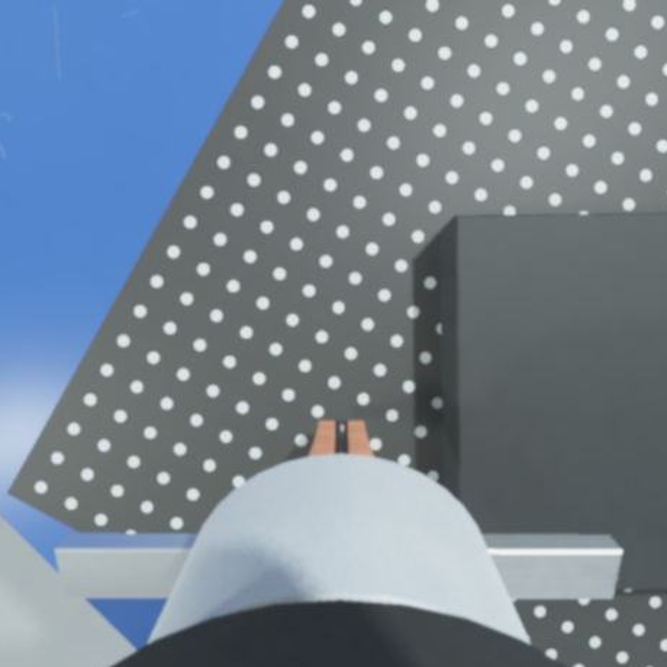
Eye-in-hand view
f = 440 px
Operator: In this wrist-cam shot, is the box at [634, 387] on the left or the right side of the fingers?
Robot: right
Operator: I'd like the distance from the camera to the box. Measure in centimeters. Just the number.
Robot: 15.9
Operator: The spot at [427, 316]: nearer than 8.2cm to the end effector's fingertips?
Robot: yep
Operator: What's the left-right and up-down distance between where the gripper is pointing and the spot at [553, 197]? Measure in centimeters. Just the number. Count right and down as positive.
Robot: 8.7, -8.5
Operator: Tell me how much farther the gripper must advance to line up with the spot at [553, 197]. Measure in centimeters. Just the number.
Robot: 3.4
